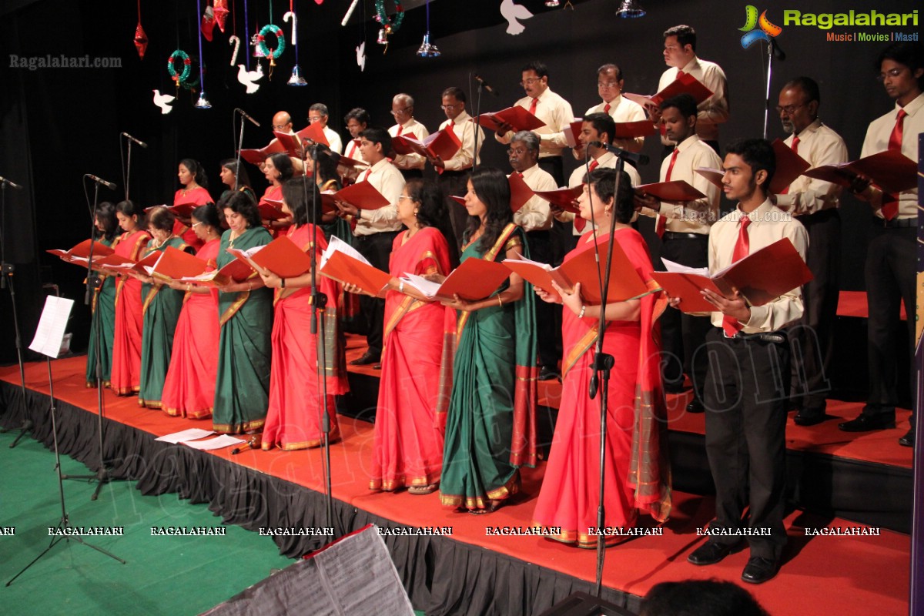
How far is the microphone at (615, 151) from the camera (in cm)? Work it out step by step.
Edges: (587, 143), (648, 163)
Physical size across the line of sight ≈ 17.2 cm
Size in pixels = √((648 − 587)² + (163 − 143)²) = 64 px
Focal length ≈ 730 px
Depth = focal length × physical size ÷ size in pixels = 730 × 17.2 ÷ 64 = 196.2 cm
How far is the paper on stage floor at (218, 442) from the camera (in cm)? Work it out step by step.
Edges: (184, 443), (246, 441)
Physical size across the line of sight ≈ 35.2 cm
Size in pixels = √((246 − 184)² + (443 − 441)²) = 62 px
Depth = focal length × physical size ÷ size in pixels = 730 × 35.2 ÷ 62 = 414.5 cm
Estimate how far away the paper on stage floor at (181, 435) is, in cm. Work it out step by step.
Edges: (157, 440), (212, 430)
Physical size across the line of sight ≈ 33.1 cm
Size in pixels = √((212 − 157)² + (440 − 430)²) = 56 px
Depth = focal length × physical size ÷ size in pixels = 730 × 33.1 ÷ 56 = 431.5 cm
